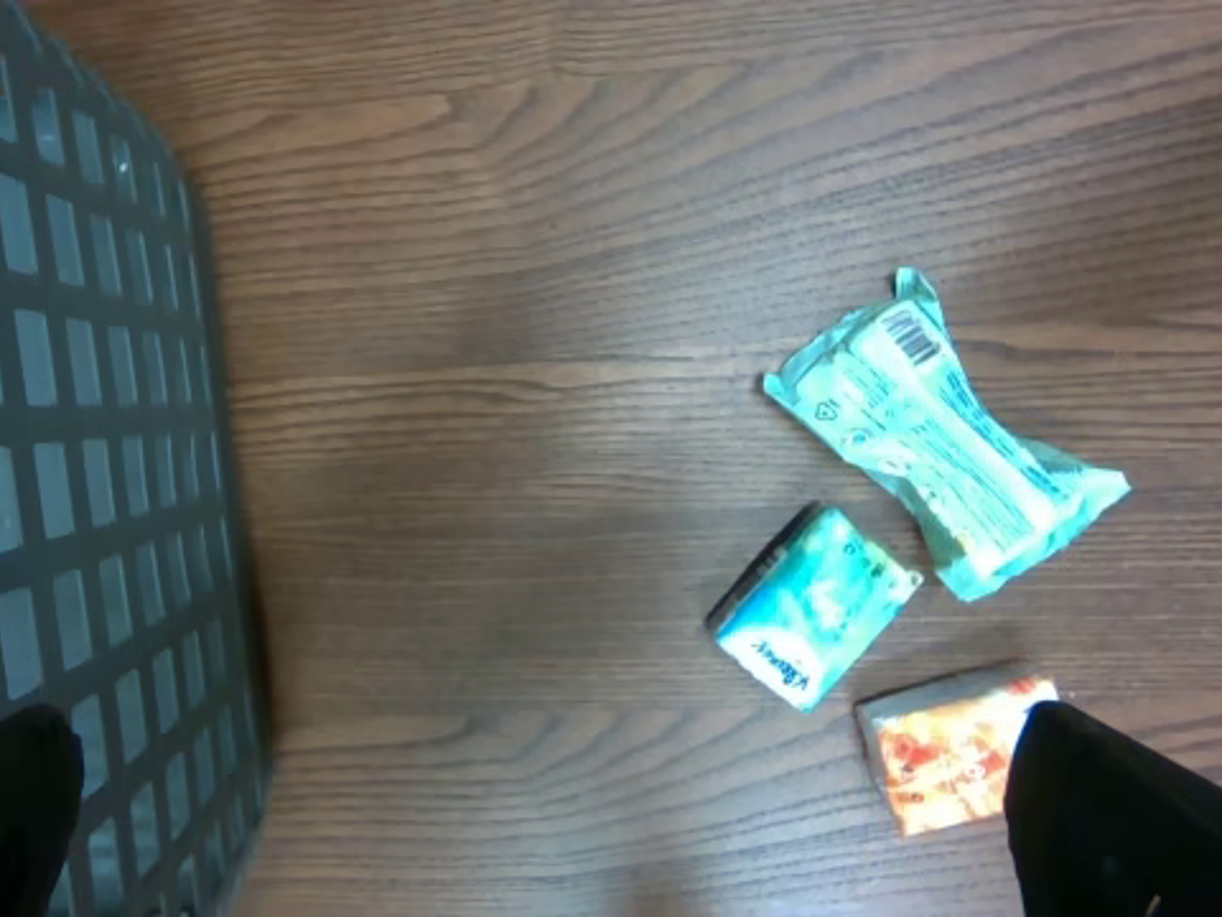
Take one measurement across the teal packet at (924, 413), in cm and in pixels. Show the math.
Actual size: about 12.1 cm
Opposite edges: (841, 324), (1053, 551)
Size in the image = sqrt((1053 - 841)^2 + (551 - 324)^2) = 311 px
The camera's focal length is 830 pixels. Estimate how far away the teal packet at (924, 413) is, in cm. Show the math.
Distance from the camera = focal length * actual size / size in the image = 830 * 12.1 / 311 = 32.3 cm
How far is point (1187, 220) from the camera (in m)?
0.338
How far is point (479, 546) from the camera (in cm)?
38.3
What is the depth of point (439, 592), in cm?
38.7
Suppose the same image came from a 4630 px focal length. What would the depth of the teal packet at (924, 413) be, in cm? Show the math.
Distance from the camera = focal length * actual size / size in the image = 4630 * 12.1 / 311 = 180.1 cm
